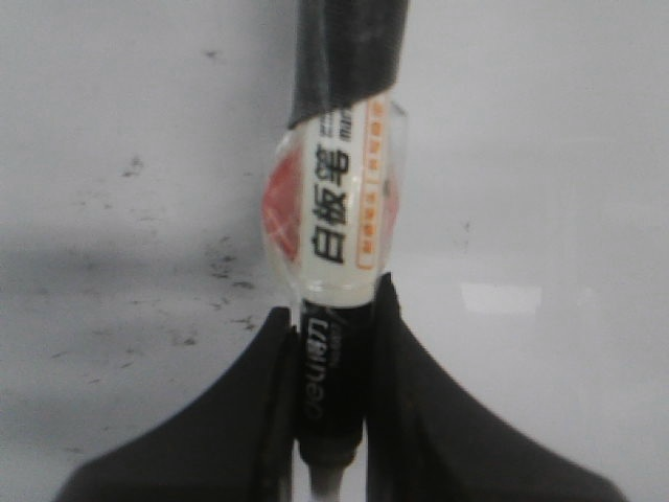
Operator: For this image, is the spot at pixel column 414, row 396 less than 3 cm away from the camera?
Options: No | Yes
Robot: No
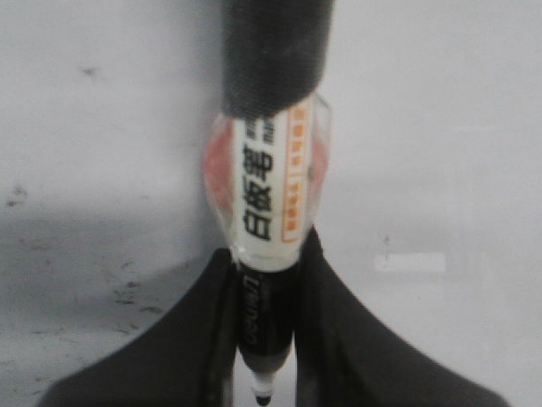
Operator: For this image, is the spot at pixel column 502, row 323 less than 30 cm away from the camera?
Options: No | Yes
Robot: Yes
